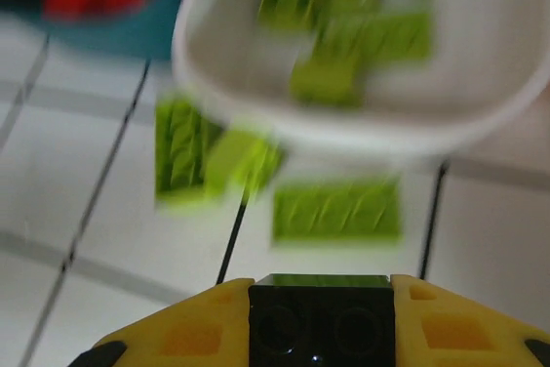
Q: If you slide a sheet of paper down over the printed photo from its top edge, which of the lime green lego at 322,81 or the glossy lime brick at 345,210 gets hidden first?
A: the lime green lego
Q: A graduated filter darkens the photo progressively toward its top edge. Which of the glossy lime brick at 345,210 or the lime green lego at 322,81 gets darkened more?
A: the lime green lego
